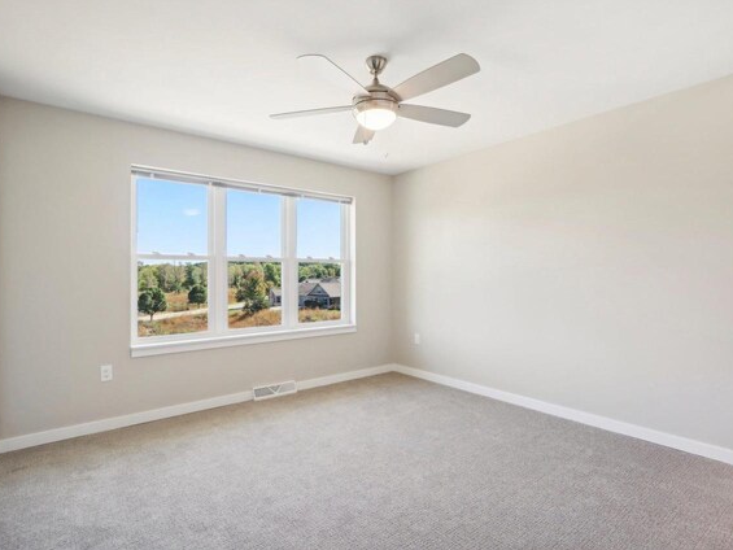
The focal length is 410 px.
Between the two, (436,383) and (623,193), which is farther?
(436,383)

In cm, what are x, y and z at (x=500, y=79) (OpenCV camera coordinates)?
(84, -124, 264)

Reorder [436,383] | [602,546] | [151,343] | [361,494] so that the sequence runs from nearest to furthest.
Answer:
[602,546] < [361,494] < [151,343] < [436,383]

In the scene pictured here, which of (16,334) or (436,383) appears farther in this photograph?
(436,383)

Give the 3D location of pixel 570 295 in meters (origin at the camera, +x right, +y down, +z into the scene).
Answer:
(1.68, 0.17, 3.46)

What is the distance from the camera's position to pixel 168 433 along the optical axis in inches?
121

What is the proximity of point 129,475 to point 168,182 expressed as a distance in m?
2.33

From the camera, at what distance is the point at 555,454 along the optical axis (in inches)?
109

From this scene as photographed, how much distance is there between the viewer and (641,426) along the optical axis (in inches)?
120

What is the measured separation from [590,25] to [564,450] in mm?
2551

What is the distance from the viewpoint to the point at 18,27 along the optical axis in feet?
6.69

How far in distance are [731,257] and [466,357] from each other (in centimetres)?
226

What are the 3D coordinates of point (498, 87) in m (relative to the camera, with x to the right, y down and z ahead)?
(0.87, -1.24, 2.75)

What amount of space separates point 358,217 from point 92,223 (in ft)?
8.61

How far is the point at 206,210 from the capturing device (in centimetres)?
379

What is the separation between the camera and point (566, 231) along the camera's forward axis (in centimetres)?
349

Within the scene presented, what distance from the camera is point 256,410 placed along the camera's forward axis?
3614 mm

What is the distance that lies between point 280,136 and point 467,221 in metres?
2.02

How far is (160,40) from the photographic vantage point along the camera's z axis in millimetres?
2167

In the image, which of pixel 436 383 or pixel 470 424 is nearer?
pixel 470 424

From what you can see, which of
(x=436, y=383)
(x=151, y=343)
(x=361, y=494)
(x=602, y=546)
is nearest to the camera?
(x=602, y=546)

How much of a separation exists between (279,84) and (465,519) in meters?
2.73

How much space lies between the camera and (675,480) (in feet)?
8.02
